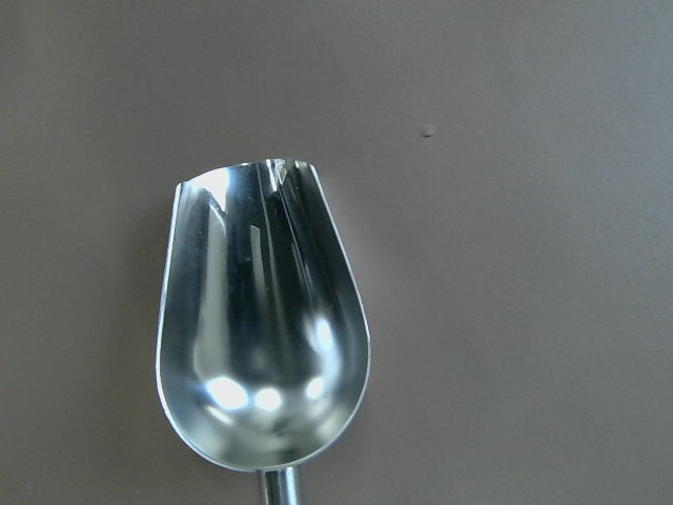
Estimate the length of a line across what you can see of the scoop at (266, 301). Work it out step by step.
Physical size ≈ 14.7 cm
Opposite edges: (254, 470), (278, 159)
Apparent size = √((278 − 254)² + (470 − 159)²) = 312 px
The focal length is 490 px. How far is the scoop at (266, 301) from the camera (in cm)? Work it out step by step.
Distance from the camera = focal length × physical size ÷ apparent size = 490 × 14.7 ÷ 312 = 23.1 cm
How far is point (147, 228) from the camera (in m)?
0.261
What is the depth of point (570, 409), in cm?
24.0
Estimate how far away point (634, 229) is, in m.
0.239
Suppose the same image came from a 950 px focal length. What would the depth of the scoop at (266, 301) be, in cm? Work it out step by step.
Distance from the camera = focal length × physical size ÷ apparent size = 950 × 14.7 ÷ 312 = 44.8 cm
